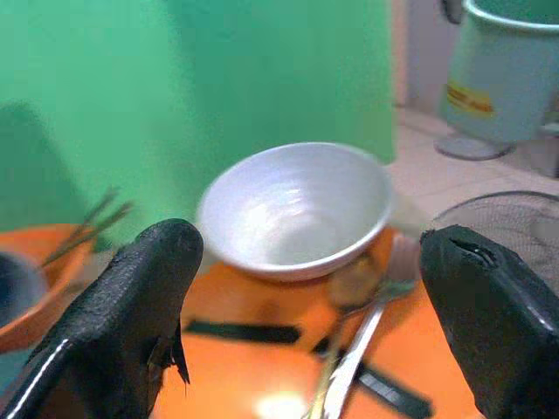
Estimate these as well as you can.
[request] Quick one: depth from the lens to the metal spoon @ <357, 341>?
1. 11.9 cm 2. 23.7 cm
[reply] 2.
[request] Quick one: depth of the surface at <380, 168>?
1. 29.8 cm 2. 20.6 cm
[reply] 1.
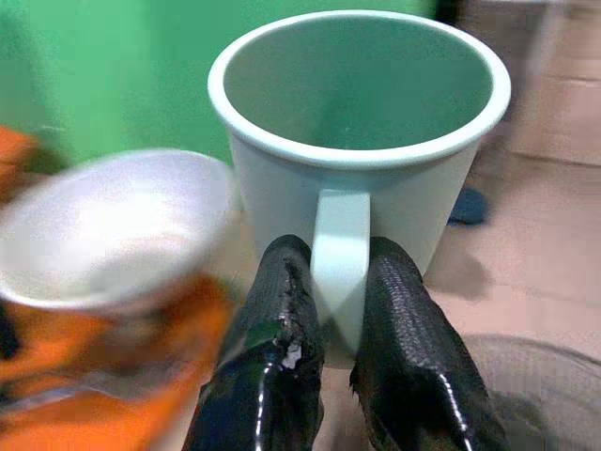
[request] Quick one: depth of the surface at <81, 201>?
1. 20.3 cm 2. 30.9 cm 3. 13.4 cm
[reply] 2.
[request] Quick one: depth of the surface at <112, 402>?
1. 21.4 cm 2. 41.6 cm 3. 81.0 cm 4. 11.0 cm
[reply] 1.
